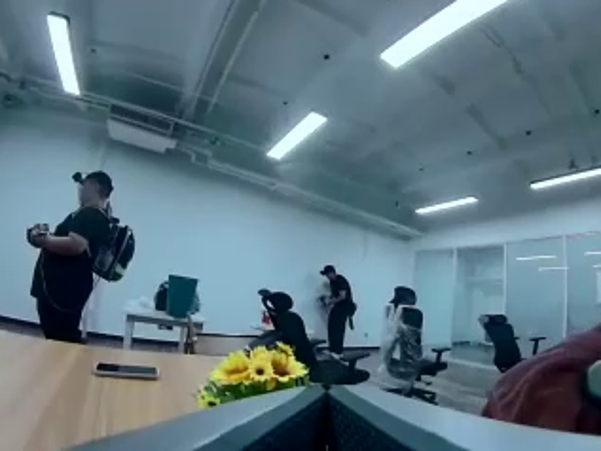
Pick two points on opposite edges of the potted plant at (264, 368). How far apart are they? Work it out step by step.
Actual span ≈ 15.6 cm
Endpoints: (204, 383), (299, 361)
Apparent span = √((299 - 204)² + (383 - 361)²) = 98 px
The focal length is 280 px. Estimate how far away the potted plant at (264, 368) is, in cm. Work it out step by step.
Depth = focal length × actual span / apparent span = 280 × 15.6 / 98 = 44.6 cm
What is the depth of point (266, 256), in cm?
475.9
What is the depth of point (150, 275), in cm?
377.7
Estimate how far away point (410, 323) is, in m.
2.63
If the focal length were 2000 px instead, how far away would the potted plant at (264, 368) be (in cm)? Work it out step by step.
Depth = focal length × actual span / apparent span = 2000 × 15.6 / 98 = 318.4 cm
